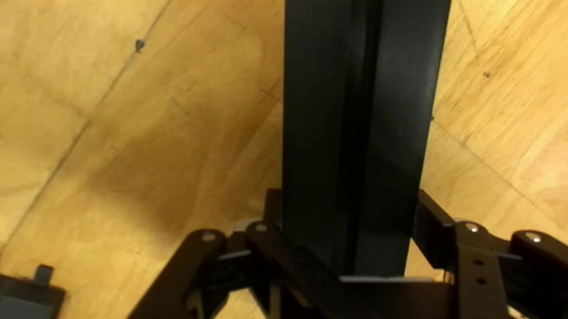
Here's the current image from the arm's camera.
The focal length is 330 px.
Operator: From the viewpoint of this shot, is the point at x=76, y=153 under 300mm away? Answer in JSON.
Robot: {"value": true}
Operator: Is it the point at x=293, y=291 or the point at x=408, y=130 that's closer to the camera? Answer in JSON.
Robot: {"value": "point at x=293, y=291"}
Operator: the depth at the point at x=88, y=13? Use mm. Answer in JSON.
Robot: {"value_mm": 164}
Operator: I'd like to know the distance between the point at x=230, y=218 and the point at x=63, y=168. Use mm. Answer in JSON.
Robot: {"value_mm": 94}
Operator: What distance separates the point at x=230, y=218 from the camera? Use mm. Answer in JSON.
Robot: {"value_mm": 193}
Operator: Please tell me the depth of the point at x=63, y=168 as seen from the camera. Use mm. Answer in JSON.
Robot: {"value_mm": 177}
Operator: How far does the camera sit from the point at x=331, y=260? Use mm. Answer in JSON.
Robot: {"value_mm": 167}
